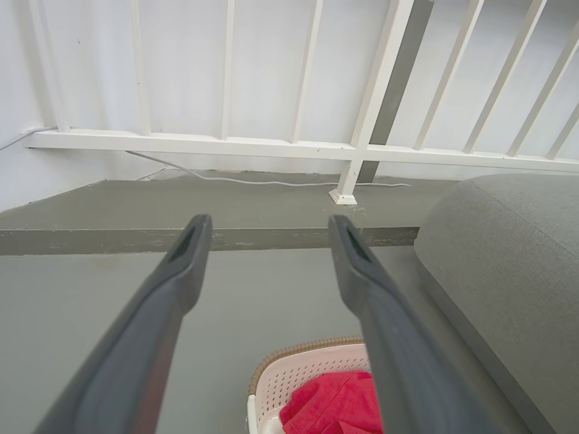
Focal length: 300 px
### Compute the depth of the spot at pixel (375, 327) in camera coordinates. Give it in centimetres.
Depth: 7.5 cm.

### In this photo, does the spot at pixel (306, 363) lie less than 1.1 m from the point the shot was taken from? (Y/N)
Y

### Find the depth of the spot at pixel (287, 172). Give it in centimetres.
108.9 cm, roughly.

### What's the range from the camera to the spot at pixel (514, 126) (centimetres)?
Estimated at 104.2 cm.

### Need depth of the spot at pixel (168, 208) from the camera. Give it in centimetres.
Estimated at 75.7 cm.

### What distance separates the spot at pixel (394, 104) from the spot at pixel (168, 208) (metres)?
0.784 m

